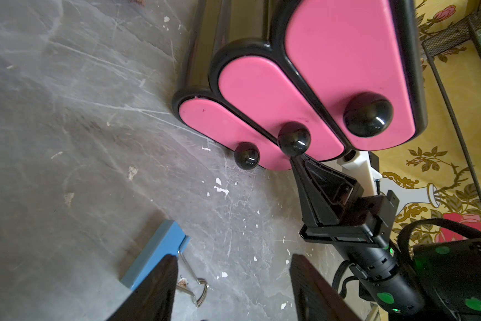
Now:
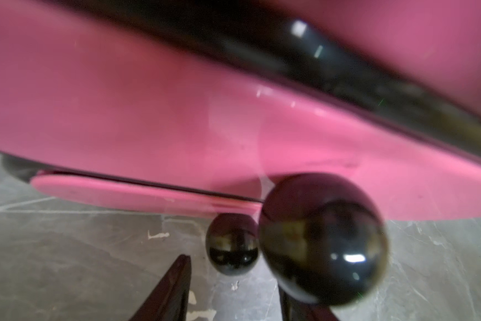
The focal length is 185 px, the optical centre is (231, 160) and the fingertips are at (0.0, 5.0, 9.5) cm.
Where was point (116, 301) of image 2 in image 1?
[191, 172]
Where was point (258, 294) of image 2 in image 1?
[244, 190]
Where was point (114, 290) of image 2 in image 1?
[189, 167]
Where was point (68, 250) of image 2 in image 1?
[170, 142]
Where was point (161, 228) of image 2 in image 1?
[207, 146]
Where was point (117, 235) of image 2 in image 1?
[189, 142]
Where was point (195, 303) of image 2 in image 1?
[221, 184]
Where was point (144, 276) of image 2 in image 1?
[201, 165]
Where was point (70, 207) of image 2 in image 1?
[169, 120]
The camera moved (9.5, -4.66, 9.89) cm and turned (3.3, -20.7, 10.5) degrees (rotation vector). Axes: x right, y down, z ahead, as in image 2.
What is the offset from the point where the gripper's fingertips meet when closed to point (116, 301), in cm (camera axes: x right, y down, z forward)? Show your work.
Match in image 1: (191, 172)
Lens distortion: small
Corrected for the turn = (191, 172) rotated by (-3.3, 20.7, -10.5) degrees = (262, 184)
Disparity in x = 262 − 116 = 146 px
Pixels from centre = 262 − 231 = 31 px
Depth = (focal length × move right − pixels from centre × move ahead) / disparity = (185 × 9.5 − 31 × 9.89) / 146 = (1757.5 − 306.59) / 146 = 1450.91 / 146 = 9.9 cm
Right of the camera ≈ -6.1 cm
Down from the camera ≈ 7.1 cm
From the fingertips = (right, down, depth) − fingertips = (-6.1, 7.1, 9.9) − (0.0, 5.0, 9.5) = (-6.1, 2.1, 0.4) cm
Between the fingers? no
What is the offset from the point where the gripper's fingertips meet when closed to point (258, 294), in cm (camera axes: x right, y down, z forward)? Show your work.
Match in image 1: (244, 190)
Lens distortion: small
Corrected for the turn = (244, 190) rotated by (-3.3, 20.7, -10.5) degrees = (324, 195)
Disparity in y = 195 − 294 = -99 px
Pixels from centre = 195 − 160 = 35 px
Depth = (focal length × move down − pixels from centre × move ahead) / disparity = (185 × (-4.66) − 35 × 9.89) / (-99) = (-862.1 − 346.15) / (-99) = -1208.25 / (-99) = 12.2 cm
Right of the camera ≈ 1.8 cm
Down from the camera ≈ 8.3 cm
From the fingertips = (right, down, depth) − fingertips = (1.8, 8.3, 12.2) − (0.0, 5.0, 9.5) = (1.8, 3.3, 2.7) cm
Between the fingers? no
